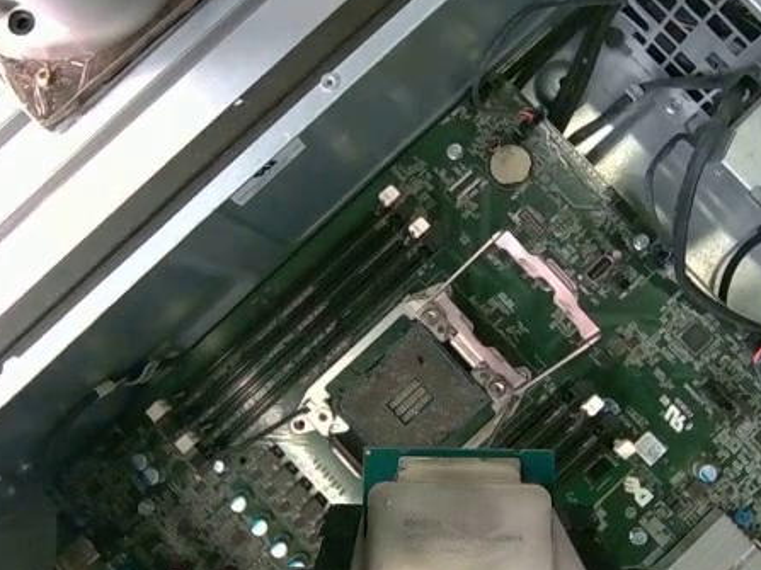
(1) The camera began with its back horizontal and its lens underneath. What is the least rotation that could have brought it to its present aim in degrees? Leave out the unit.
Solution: 7
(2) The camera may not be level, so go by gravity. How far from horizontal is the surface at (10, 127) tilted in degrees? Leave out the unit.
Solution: 0
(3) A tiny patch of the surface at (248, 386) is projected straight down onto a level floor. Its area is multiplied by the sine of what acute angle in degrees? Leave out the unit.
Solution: 86
